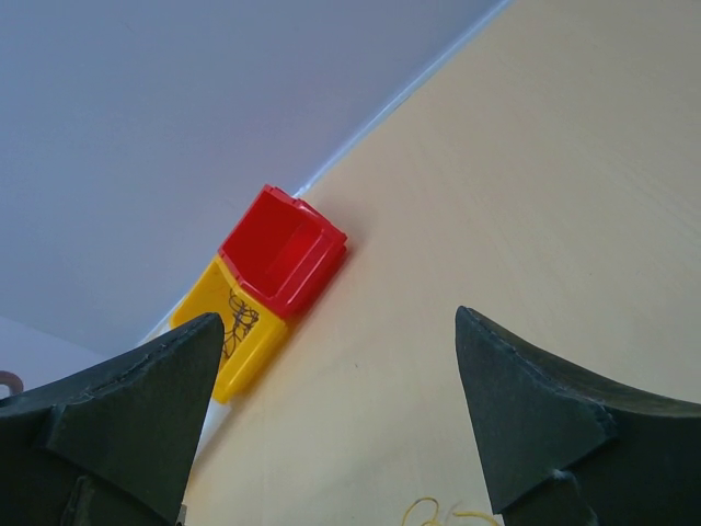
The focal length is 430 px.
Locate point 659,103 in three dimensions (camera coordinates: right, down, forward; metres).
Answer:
(0.232, -0.123, 0.323)

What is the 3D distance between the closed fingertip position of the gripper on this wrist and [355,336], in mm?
289

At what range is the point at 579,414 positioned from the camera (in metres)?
0.07

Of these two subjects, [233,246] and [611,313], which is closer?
[611,313]

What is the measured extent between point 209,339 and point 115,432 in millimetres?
54

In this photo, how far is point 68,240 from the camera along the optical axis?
0.76 m

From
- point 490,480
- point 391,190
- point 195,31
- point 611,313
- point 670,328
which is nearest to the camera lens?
point 490,480

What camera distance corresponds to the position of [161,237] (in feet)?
2.55

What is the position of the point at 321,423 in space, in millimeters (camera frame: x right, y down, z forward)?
(-29, 148, 406)

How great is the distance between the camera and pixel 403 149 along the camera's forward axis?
0.55 meters

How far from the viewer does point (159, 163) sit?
68.5 centimetres

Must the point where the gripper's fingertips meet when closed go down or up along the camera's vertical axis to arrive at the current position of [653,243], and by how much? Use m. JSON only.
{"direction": "up", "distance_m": 0.034}

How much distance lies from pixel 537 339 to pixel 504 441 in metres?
0.22

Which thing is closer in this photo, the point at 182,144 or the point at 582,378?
the point at 582,378

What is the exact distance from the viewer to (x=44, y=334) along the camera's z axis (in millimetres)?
902

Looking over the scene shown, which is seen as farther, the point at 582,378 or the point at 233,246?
the point at 233,246

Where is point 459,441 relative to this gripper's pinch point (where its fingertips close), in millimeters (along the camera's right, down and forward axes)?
(79, 102, 150)

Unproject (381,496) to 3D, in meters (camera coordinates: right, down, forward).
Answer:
(0.022, 0.172, 0.321)

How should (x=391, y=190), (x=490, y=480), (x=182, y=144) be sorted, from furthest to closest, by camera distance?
(x=182, y=144), (x=391, y=190), (x=490, y=480)

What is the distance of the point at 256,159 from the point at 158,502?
0.65m

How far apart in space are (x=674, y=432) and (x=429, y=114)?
1.814 ft

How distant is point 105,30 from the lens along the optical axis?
0.56 m

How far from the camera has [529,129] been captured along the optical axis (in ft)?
1.34

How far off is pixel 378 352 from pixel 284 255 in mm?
279

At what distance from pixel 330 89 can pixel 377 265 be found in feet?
1.05

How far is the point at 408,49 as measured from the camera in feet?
2.02

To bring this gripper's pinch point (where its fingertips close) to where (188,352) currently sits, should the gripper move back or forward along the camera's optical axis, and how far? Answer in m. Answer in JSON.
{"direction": "back", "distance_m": 0.031}
